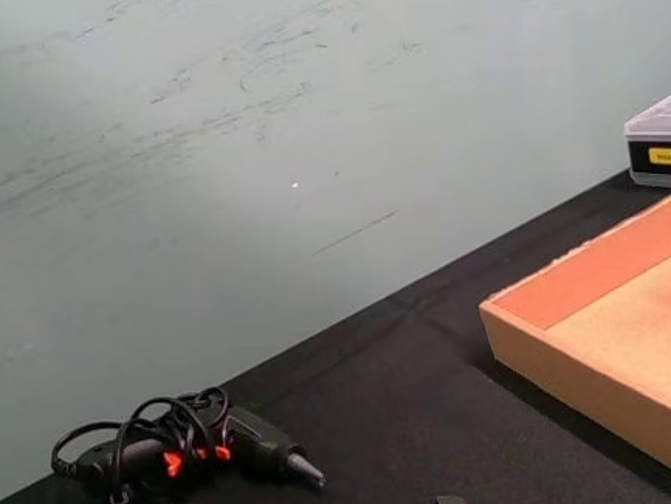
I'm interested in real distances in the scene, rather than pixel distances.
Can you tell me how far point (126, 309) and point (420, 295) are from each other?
14.79 inches

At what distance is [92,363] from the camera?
688 millimetres

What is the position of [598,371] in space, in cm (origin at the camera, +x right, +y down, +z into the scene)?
(11.9, 5.4, 28.3)

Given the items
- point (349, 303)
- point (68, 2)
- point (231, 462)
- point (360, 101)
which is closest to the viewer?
point (231, 462)

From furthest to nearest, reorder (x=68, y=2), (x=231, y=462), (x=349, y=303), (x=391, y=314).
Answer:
(x=349, y=303) > (x=68, y=2) > (x=391, y=314) > (x=231, y=462)

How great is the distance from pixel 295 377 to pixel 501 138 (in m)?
0.513

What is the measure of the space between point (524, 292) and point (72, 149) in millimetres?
482

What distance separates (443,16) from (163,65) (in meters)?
0.334

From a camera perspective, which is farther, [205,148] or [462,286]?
[205,148]

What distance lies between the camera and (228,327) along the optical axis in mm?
741

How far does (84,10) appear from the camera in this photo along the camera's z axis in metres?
0.599

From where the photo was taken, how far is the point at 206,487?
35.1 centimetres

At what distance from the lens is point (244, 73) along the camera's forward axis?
0.672m

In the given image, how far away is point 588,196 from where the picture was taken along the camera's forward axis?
532 millimetres

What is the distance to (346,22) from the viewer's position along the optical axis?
2.298ft

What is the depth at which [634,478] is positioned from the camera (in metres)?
0.269

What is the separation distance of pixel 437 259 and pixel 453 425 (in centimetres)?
50.7

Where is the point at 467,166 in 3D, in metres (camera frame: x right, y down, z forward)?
(0.169, -0.109, 0.808)

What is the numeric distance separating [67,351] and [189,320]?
0.471 feet

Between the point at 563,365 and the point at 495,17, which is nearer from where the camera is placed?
the point at 563,365

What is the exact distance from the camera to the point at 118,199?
0.655 m

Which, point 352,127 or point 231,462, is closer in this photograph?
point 231,462

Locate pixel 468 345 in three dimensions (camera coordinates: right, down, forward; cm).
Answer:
(8.6, 6.0, 39.9)
